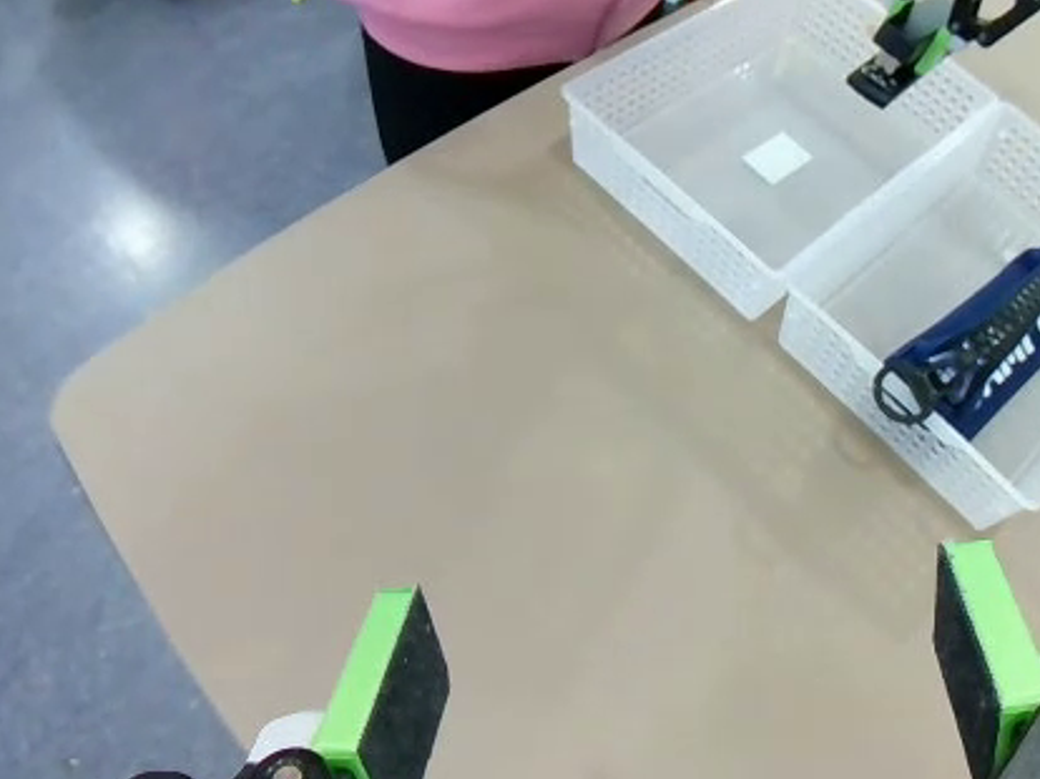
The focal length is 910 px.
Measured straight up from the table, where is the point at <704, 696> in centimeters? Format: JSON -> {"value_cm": 0.0}
